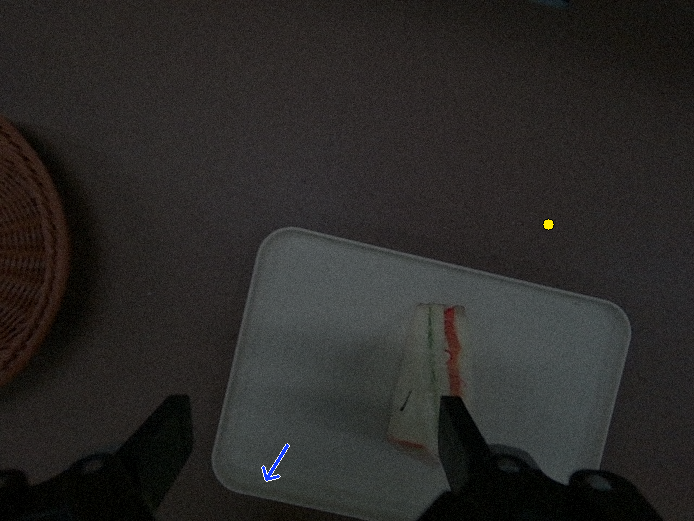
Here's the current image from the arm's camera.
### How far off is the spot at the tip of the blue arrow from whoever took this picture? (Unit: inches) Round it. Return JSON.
{"answer_in": 16}

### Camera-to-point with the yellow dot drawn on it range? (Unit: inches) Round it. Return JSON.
{"answer_in": 17}

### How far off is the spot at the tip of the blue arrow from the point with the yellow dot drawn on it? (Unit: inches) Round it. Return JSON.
{"answer_in": 15}

